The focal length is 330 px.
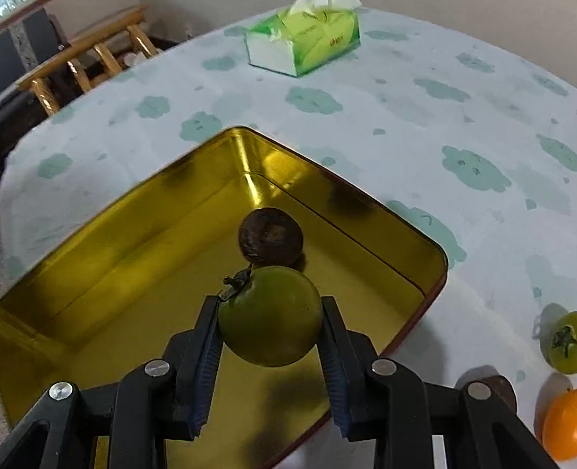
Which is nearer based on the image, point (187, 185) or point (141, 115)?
point (187, 185)

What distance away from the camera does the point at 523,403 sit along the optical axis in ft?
0.435

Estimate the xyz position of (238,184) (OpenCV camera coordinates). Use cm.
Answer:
(-3.9, -3.9, 25.2)

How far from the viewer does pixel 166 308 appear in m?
0.198

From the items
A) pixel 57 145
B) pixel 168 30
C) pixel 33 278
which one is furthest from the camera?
pixel 168 30

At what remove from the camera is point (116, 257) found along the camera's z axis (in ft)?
0.703

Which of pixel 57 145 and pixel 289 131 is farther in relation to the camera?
pixel 57 145

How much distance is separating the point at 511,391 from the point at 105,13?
2.965 meters

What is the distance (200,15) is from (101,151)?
5.342ft

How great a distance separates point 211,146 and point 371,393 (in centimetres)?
19.4

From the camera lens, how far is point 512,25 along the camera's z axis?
47.1 cm

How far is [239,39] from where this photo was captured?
47.9cm

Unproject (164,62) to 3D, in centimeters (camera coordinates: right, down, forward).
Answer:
(-20.4, -28.7, 46.3)

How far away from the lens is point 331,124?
0.968ft

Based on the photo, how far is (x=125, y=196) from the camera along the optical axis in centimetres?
19.6

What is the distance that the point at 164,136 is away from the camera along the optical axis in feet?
1.048

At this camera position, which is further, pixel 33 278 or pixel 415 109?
pixel 415 109

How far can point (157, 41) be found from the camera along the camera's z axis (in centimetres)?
212.4

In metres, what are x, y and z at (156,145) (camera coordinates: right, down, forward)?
(-0.137, -0.093, 0.312)

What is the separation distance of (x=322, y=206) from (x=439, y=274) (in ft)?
0.297

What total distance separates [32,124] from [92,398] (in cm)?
231.0

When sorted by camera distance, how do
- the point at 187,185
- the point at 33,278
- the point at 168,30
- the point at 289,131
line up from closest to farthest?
the point at 33,278 < the point at 187,185 < the point at 289,131 < the point at 168,30

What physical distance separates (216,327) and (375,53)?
42.7 cm
